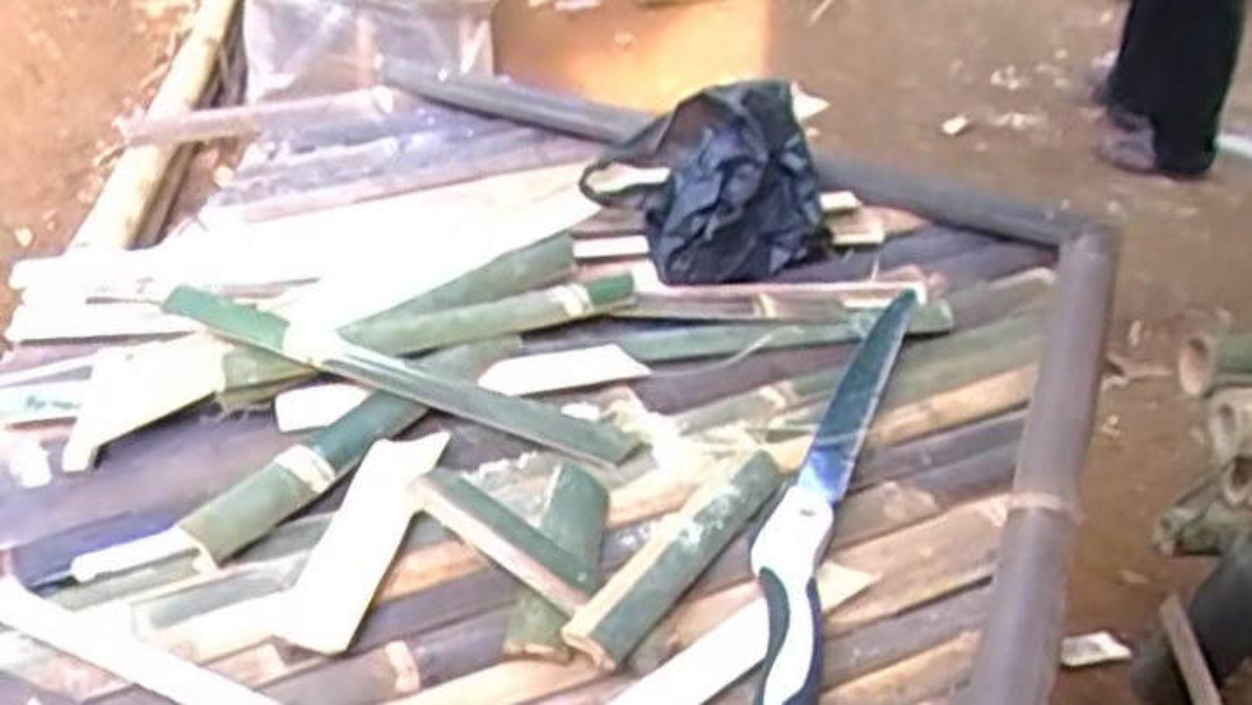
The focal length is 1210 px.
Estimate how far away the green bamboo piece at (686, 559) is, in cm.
79.9
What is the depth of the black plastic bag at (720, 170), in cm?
106.0
